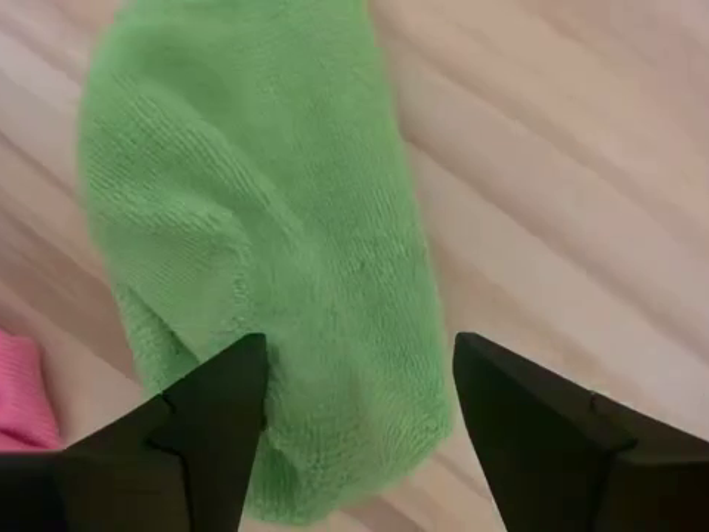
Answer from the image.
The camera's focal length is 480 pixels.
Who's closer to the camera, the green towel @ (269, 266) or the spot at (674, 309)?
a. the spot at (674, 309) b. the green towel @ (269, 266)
b
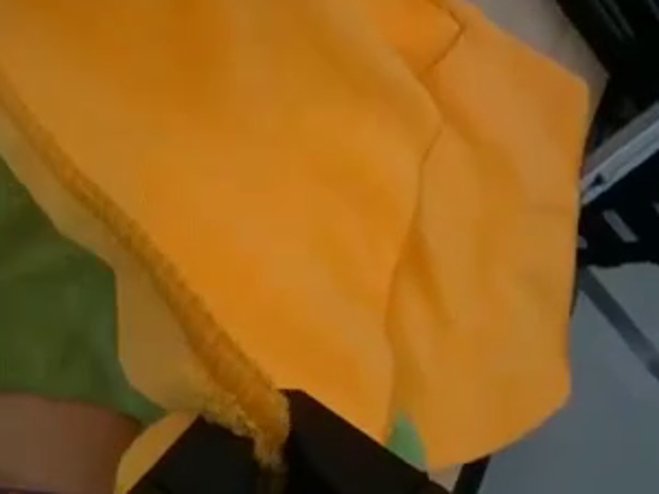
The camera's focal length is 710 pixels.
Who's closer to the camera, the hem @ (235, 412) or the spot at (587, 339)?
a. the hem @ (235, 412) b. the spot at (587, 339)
a
